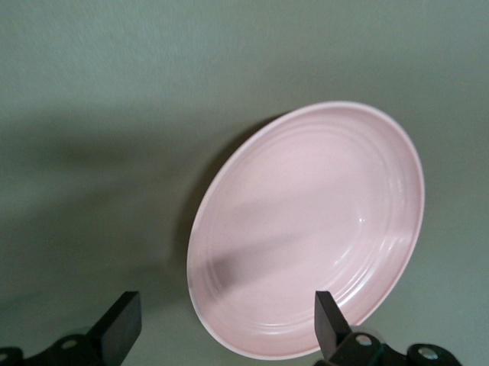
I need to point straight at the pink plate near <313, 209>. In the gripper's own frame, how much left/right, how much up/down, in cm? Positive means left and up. (-6.1, 3.9)
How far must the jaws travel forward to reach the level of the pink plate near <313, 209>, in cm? 6.6
